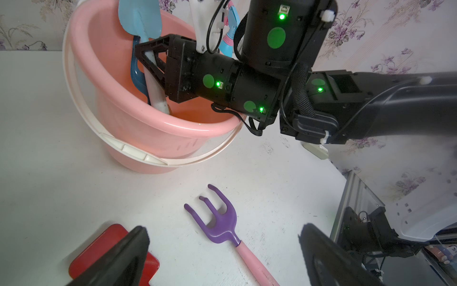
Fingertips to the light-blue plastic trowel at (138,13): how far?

0.264 meters from the fingertips.

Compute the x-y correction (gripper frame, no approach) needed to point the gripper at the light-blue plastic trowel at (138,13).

Shift 0.114 meters to the left and 0.133 meters up.

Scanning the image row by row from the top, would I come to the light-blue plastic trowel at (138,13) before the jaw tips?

Yes.

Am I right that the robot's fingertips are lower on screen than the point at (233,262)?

No.

